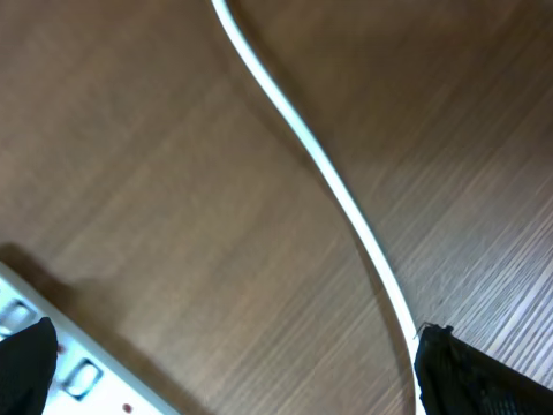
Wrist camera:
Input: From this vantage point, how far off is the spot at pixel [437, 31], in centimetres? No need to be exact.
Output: The spot at pixel [437, 31] sits about 27 centimetres away.
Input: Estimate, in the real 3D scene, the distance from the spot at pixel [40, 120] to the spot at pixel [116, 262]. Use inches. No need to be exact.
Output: roughly 4 inches
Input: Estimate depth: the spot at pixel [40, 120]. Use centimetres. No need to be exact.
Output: About 23 centimetres from the camera.
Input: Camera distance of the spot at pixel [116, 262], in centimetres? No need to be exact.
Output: It's about 23 centimetres away.
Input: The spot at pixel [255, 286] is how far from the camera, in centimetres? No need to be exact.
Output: Its depth is about 24 centimetres.
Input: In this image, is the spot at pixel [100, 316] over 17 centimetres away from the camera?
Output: Yes
